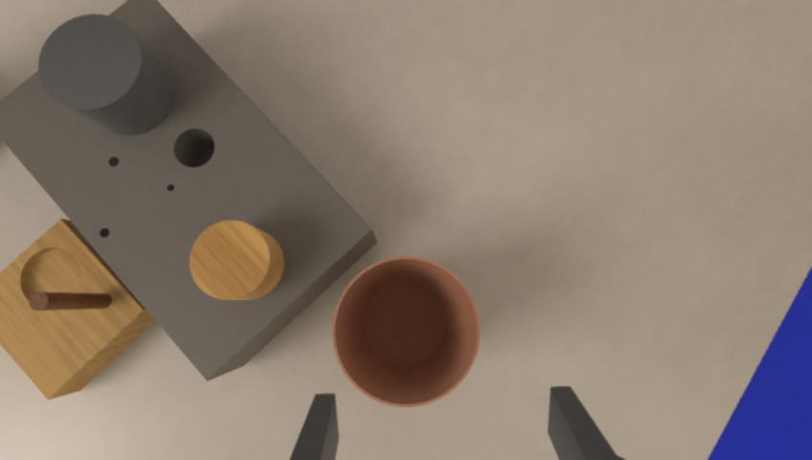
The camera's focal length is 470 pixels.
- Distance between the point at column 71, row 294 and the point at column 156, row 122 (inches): 4.1 inches
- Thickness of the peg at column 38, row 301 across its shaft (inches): 0.4 inches
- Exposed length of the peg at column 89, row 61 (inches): 1.5 inches
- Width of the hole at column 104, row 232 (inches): 0.2 inches
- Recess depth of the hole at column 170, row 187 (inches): 0.2 inches
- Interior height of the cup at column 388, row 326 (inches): 3.6 inches
